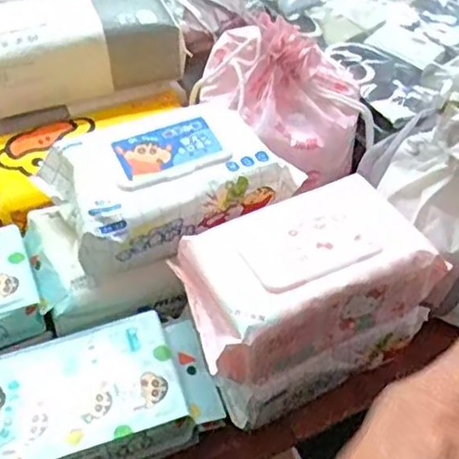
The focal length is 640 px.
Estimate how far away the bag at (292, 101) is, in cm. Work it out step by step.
Endpoints: (223, 31), (368, 147)
True span ≈ 18.7 cm
Span in pixels = sqrt((368 - 223)^2 + (147 - 31)^2) = 186 px
Distance from the camera = focal length * true span / span in pixels = 640 * 18.7 / 186 = 64.3 cm
